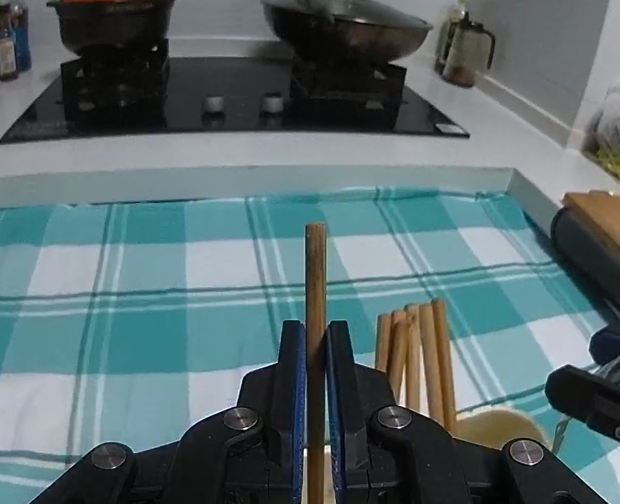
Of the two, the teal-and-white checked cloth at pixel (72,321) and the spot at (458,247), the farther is the spot at (458,247).
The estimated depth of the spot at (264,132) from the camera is 580 mm.
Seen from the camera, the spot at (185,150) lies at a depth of 517 mm.
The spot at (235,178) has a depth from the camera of 512 mm.
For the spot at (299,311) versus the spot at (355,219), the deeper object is the spot at (355,219).
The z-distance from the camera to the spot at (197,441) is 76 mm.
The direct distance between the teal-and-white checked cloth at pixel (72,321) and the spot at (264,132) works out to 364 mm.
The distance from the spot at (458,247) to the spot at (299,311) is 234 mm.
